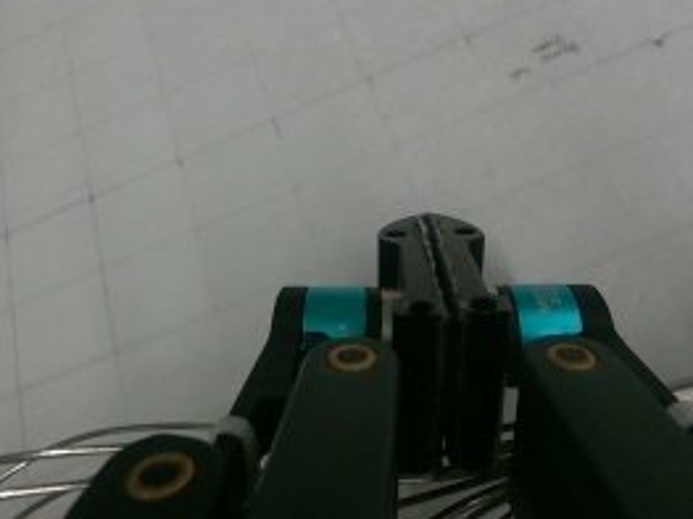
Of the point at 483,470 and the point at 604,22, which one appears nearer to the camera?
the point at 483,470

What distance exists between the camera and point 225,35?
14.7 cm

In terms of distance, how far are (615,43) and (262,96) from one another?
0.081 metres

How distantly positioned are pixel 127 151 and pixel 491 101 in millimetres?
88

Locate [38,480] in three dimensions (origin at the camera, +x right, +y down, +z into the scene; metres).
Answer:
(-0.064, 0.046, 0.122)

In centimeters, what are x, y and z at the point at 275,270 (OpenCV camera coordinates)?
(-1.5, 0.2, 12.3)

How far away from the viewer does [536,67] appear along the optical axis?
0.123 metres

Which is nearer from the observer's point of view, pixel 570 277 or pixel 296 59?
pixel 570 277

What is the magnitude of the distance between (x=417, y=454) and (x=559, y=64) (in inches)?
3.54

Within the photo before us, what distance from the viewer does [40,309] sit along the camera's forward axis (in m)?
0.135

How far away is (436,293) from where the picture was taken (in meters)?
0.076

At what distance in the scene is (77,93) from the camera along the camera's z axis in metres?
0.153

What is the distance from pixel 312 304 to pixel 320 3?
95 mm

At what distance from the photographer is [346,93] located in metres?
0.133

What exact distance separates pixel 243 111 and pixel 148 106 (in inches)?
1.05

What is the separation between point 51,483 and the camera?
119 mm

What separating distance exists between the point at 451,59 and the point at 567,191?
0.041 m

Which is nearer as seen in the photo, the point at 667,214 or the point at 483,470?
the point at 483,470

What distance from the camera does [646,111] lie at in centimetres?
11.4

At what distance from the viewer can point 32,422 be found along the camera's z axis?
0.126 metres

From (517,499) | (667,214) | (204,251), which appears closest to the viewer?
(517,499)

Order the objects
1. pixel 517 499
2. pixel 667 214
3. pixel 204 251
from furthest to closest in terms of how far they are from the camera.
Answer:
pixel 204 251 → pixel 667 214 → pixel 517 499

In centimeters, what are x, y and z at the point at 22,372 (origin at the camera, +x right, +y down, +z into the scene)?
(-7.2, 2.5, 13.1)
